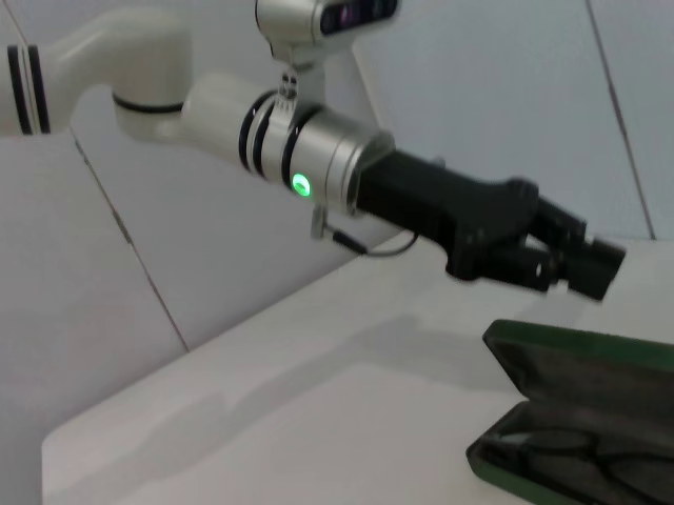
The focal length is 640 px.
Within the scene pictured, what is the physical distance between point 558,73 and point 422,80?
0.210 meters

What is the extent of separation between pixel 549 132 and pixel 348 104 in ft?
1.020

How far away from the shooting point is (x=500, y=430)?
17.42 inches

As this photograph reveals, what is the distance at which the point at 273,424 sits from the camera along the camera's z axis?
592 mm

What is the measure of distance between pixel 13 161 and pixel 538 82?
589mm

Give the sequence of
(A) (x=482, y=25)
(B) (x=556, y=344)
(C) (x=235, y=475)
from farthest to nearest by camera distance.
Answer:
(A) (x=482, y=25)
(C) (x=235, y=475)
(B) (x=556, y=344)

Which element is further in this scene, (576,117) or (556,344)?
(576,117)

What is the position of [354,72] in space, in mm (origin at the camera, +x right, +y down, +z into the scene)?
(15, -260, 911)

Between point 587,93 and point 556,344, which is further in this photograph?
point 587,93

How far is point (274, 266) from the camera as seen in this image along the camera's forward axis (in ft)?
2.924

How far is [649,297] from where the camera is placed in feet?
1.824

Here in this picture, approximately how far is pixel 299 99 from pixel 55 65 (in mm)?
157

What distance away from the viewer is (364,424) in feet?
1.760

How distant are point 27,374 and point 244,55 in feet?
1.556

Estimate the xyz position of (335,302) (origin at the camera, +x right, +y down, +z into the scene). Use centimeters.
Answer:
(-1.1, 6.1, 80.0)

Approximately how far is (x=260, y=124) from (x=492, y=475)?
0.893 feet

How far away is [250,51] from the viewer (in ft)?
2.730

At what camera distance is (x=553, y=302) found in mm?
605

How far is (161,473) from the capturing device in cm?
58.8

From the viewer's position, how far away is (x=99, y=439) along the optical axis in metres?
0.698

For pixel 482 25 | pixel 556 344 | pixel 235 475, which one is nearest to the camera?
pixel 556 344

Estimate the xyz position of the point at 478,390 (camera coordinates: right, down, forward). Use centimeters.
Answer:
(10.9, 11.1, 52.0)

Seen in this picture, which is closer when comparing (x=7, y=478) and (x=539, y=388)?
(x=539, y=388)
